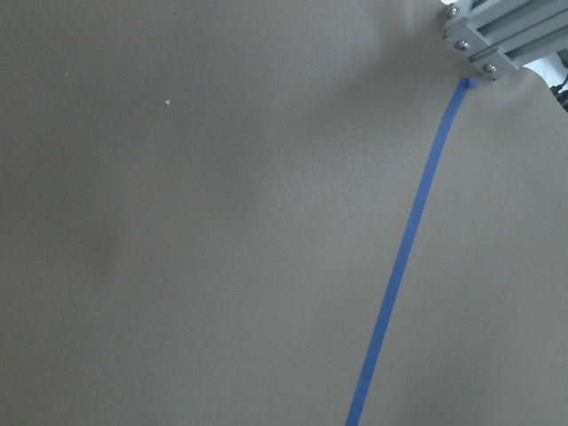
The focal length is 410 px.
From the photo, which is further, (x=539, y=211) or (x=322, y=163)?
(x=539, y=211)

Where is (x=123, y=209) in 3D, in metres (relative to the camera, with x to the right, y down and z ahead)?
(-0.086, -0.003, 0.222)

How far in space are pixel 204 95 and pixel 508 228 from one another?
266 mm

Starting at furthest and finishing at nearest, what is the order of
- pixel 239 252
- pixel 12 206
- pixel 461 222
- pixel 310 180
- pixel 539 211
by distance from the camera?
pixel 539 211 → pixel 461 222 → pixel 310 180 → pixel 239 252 → pixel 12 206

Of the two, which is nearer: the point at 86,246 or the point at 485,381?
the point at 86,246

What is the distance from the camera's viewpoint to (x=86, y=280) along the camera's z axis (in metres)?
0.213

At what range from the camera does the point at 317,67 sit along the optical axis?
27.6 cm

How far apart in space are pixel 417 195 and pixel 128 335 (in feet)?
0.707

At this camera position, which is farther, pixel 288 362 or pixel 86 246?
pixel 288 362

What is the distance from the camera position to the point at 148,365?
22.3 centimetres

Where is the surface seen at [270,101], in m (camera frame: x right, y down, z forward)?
(-0.009, -0.072, 0.261)

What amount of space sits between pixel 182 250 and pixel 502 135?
0.280 metres

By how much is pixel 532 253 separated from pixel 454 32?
0.642 feet

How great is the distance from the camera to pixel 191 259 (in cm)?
23.5

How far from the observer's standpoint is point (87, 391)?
0.690 ft

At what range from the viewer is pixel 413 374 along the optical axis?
0.967ft

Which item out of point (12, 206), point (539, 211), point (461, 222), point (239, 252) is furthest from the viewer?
point (539, 211)

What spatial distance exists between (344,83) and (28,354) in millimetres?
245

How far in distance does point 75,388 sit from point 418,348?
0.222 metres

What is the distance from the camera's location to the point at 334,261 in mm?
273

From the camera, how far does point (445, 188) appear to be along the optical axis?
317 mm

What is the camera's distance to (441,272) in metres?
0.310

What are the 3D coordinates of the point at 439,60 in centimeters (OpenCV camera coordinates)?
(12.1, -12.0, 32.1)
